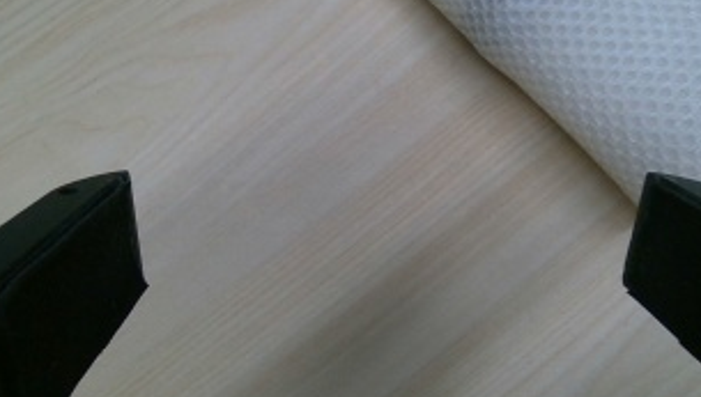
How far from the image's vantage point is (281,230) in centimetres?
17.1

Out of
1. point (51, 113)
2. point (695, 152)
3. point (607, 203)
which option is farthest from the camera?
point (51, 113)

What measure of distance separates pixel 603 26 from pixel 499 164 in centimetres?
5.2

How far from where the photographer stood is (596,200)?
0.545ft

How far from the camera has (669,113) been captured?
14.6 cm

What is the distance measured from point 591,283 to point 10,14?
0.239 metres

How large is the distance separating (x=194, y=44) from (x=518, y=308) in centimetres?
14.9

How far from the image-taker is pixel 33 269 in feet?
0.207

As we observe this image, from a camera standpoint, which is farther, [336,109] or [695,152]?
[336,109]

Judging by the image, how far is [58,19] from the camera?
0.194 m

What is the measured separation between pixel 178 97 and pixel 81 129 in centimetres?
3.8

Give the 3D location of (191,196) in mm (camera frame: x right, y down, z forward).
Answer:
(-56, -1, 176)

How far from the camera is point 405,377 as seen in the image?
0.159 metres

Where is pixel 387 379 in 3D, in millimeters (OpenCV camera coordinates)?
(12, 57, 159)

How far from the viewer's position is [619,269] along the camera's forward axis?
0.528 feet

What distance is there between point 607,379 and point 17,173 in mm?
214

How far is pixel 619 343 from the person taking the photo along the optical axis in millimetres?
156

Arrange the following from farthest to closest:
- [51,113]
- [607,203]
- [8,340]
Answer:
[51,113] → [607,203] → [8,340]

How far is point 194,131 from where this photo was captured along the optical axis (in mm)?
181

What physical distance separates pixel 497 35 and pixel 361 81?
4.9 cm

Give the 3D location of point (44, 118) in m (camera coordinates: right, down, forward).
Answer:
(-0.115, -0.030, 0.186)

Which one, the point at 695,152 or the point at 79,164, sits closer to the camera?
the point at 695,152
